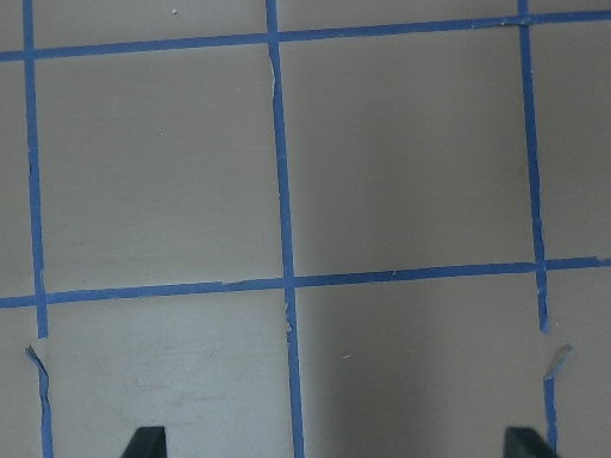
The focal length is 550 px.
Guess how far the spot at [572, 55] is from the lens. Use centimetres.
54.2 centimetres
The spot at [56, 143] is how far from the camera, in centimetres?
53.2 centimetres
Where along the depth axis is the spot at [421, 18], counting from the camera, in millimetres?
542 millimetres
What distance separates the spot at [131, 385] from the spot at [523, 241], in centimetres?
39.9 centimetres
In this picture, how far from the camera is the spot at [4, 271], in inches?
20.7 inches
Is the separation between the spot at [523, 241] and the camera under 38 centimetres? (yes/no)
no
